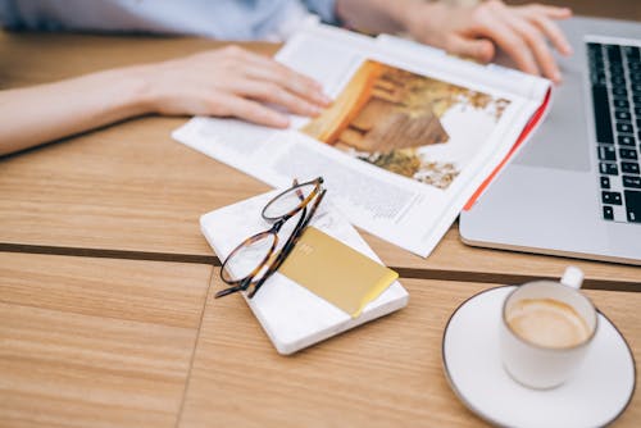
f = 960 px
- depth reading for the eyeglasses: 65.8 centimeters
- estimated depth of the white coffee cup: 57.0 centimeters
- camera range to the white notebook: 62.4 centimeters
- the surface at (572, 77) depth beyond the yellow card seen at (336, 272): 19.9 centimeters
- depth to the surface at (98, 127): 78.9 centimeters
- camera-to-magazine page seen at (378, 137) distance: 75.9 centimeters
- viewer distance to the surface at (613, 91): 81.4 centimeters
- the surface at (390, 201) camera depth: 70.8 centimeters
